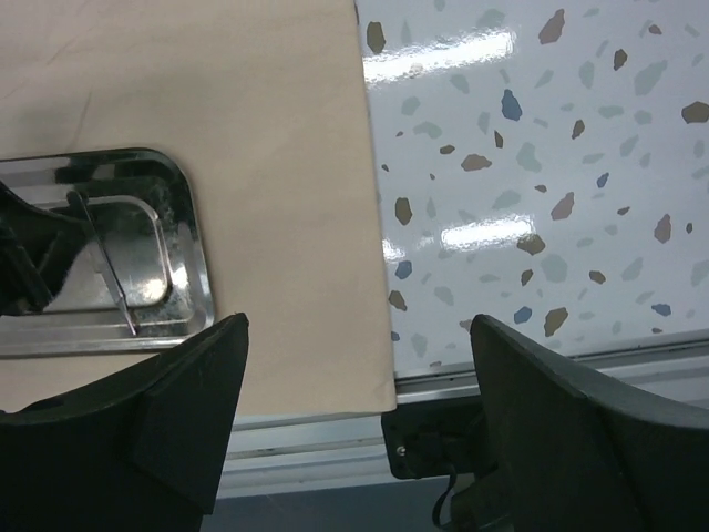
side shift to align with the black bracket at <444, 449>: 71 millimeters right
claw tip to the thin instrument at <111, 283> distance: 292 millimeters
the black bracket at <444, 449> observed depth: 372 millimeters
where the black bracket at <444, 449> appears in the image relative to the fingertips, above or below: below
